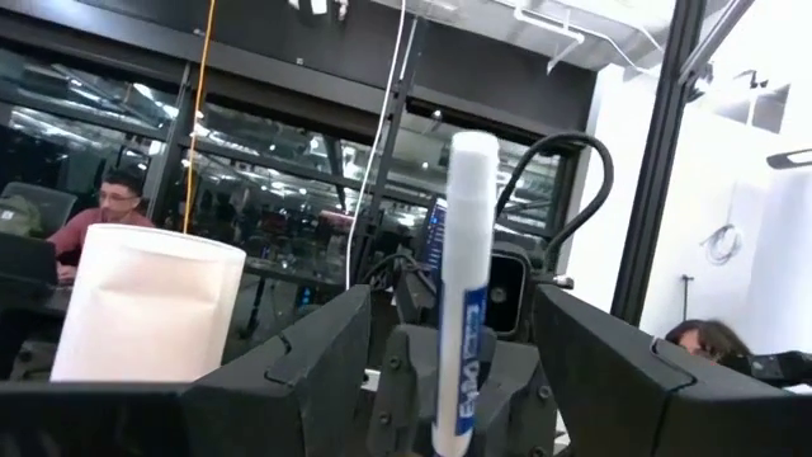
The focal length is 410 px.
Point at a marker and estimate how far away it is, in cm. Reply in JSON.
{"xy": [475, 145], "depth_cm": 8.5}
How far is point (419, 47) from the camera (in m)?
3.262
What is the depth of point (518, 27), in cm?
312.4
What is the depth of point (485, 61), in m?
3.327
